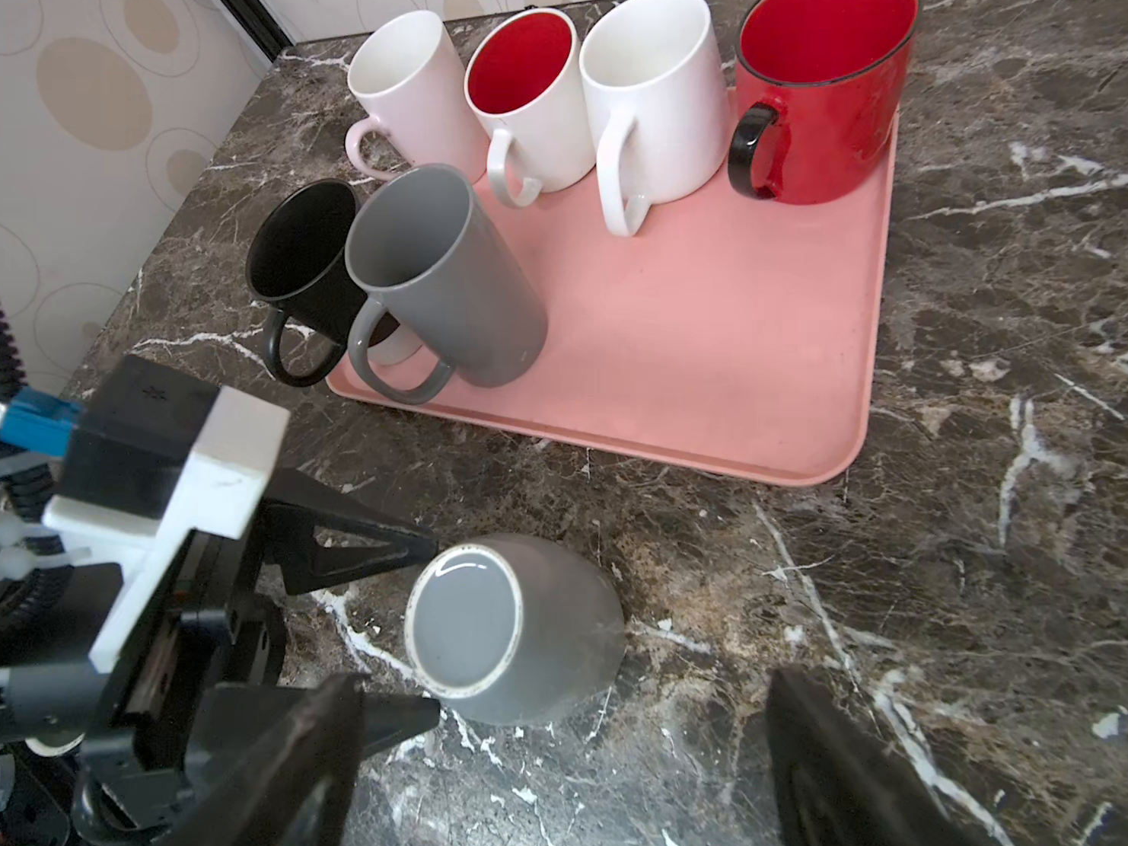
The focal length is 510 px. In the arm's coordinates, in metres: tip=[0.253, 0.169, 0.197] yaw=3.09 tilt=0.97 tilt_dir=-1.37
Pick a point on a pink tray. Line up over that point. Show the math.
Pink tray: at (702, 351)
Where the gripper would land: (689, 685)
Offset right in the picture ≈ 0.028 m
Offset up in the picture ≈ 0.170 m
Picture right, in the arm's axes = (cos(yaw), sin(yaw)) = (cos(3.09), sin(3.09)) = (-0.999, 0.052)
Picture up, in the arm's axes = (-sin(yaw), cos(yaw)) = (-0.052, -0.999)
Move = offset right × picture right + offset up × picture up = 0.028 × (-0.999, 0.052) + 0.170 × (-0.052, -0.999) = (-0.037, -0.168) m
Target = tip + move = (0.253, 0.169) + (-0.037, -0.168) = (0.216, 0.001) m
Length of the move = √((-0.037)² + (-0.168)²) = 0.172 m
Lined up to begin with (within 0.02 m)? 0.172 ≥ 0.02, so no
